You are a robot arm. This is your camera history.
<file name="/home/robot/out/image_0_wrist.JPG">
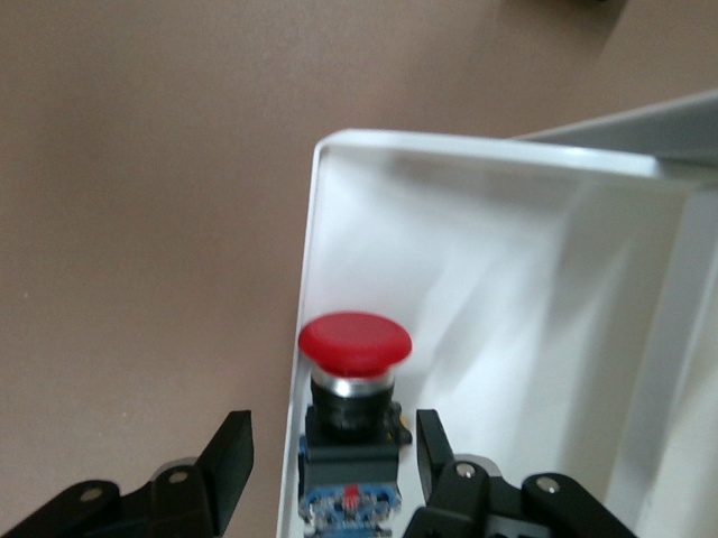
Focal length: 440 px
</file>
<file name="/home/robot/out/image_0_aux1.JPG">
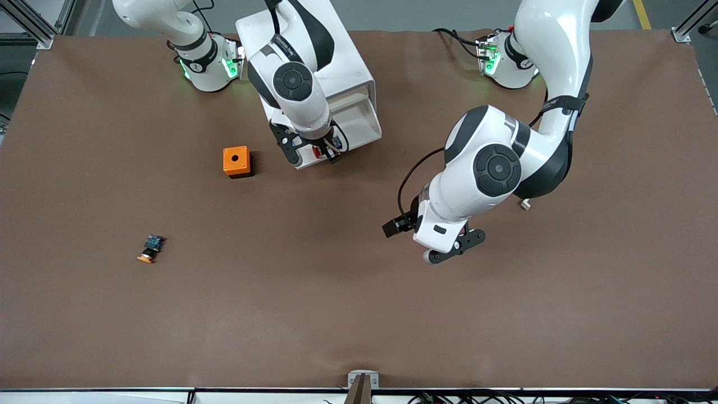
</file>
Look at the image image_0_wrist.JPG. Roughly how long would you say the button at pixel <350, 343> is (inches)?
around 1.4 inches
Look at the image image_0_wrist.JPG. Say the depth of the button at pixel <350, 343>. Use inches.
5.2 inches, roughly.
